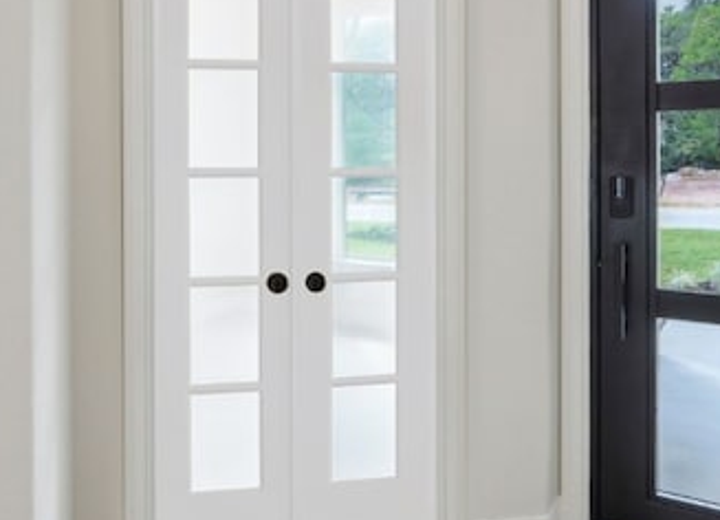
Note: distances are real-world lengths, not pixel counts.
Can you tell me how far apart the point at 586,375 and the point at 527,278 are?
15.6 inches

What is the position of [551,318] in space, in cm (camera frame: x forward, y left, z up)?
(255, -60, -18)

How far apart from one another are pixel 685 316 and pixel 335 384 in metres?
1.10

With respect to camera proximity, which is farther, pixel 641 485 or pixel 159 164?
pixel 641 485

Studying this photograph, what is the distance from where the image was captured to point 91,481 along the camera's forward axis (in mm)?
2107

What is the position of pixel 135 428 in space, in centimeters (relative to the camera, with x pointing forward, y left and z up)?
(211, 64, -47)

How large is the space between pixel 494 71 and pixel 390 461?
128cm

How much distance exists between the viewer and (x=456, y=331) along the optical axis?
2.41 metres

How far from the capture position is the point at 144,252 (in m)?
2.06

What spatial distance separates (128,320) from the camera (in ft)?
6.80

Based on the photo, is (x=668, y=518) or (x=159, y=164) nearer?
(x=159, y=164)

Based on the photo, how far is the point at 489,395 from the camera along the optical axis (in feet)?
8.16

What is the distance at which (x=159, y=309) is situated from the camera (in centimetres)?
218

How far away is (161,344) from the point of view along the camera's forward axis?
2203mm

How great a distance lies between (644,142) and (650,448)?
96 cm

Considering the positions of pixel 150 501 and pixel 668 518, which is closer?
pixel 150 501

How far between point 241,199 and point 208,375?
0.54 m

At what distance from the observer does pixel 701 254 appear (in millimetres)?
2465

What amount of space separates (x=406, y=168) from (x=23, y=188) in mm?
1407

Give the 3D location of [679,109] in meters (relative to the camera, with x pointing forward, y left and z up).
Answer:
(2.41, -0.97, 0.48)

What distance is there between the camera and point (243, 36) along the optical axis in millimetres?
2155
